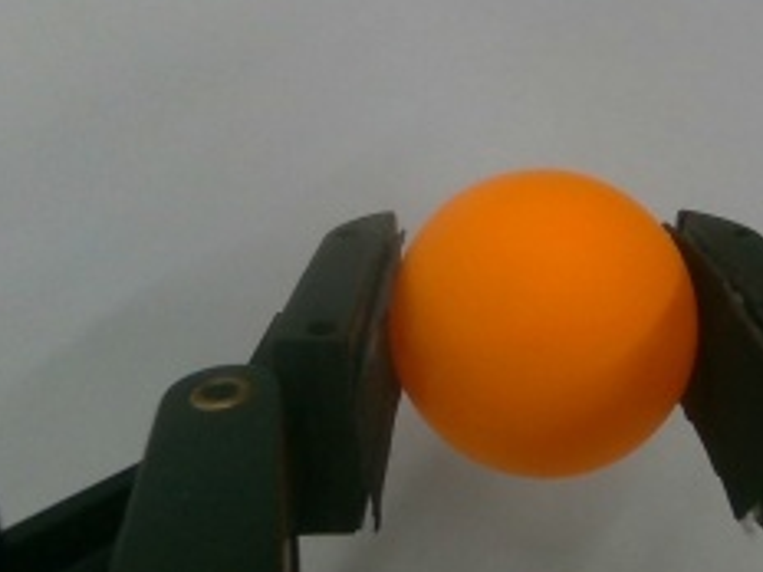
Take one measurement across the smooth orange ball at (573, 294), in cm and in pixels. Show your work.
Actual size ~ 3.2 cm
Edge pixels: (437, 430), (649, 219)
Apparent size = sqrt((649 - 437)**2 + (430 - 219)**2) = 299 px
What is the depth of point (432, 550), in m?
0.13
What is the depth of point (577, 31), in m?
0.21
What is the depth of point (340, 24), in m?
0.19
